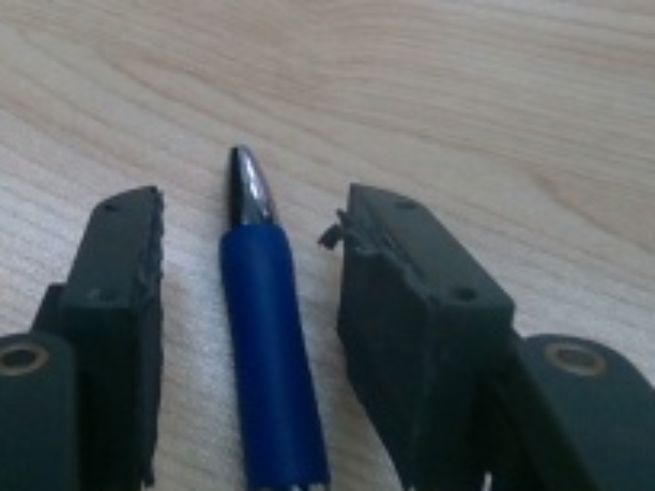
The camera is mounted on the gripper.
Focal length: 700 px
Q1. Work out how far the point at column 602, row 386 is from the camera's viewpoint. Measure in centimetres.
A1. About 7.1 centimetres from the camera.

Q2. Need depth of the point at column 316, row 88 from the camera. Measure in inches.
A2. About 5.2 inches.

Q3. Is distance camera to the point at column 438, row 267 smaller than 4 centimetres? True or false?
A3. False.

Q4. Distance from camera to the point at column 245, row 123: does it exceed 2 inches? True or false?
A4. True.

